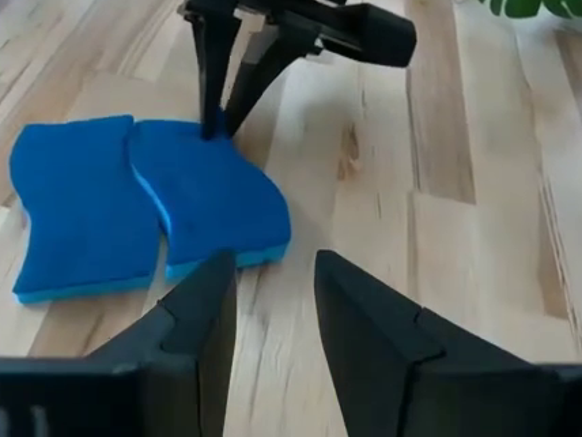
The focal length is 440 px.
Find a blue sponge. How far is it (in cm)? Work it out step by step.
Position in the image: (94, 218)
Edge pixels: (28, 213), (152, 202)
Size in pixels = √((152 - 28)² + (213 - 202)²) = 124 px
Actual size ≈ 6.2 cm
Distance = focal length × actual size / size in pixels = 440 × 6.2 / 124 = 22.0 cm
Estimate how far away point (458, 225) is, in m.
0.263
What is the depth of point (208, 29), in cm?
23.7
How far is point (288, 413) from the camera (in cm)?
19.7
